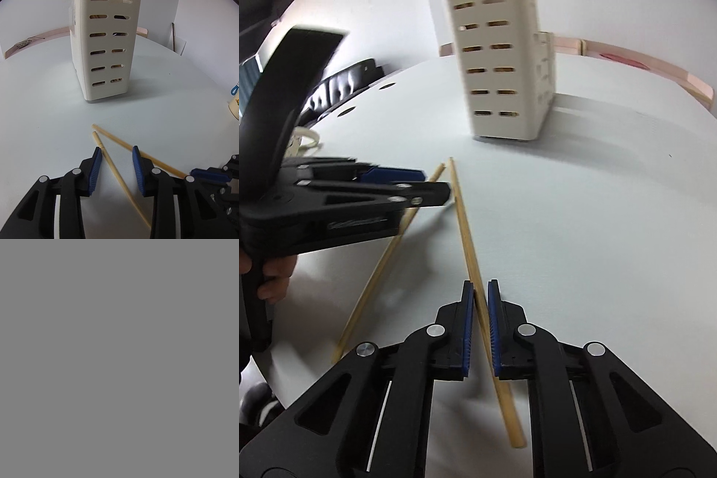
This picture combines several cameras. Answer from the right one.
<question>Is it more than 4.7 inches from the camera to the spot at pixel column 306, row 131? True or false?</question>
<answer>true</answer>
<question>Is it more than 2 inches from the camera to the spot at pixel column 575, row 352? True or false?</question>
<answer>true</answer>
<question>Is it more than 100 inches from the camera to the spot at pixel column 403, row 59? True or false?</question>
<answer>false</answer>
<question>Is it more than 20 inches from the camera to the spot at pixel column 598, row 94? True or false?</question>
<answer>false</answer>
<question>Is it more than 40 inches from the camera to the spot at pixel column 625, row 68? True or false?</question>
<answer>false</answer>
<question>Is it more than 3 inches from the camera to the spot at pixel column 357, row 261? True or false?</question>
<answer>true</answer>
